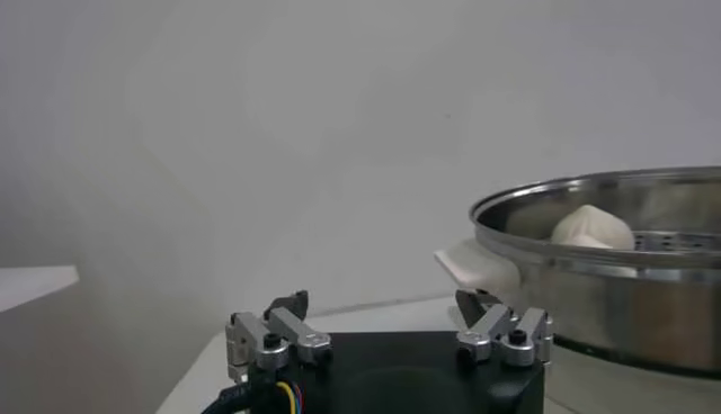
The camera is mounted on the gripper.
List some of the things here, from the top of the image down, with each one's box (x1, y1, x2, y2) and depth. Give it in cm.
- stainless steel steamer pot: [470, 168, 721, 377]; 20.8 cm
- white steamed bun: [551, 205, 634, 250]; 38.4 cm

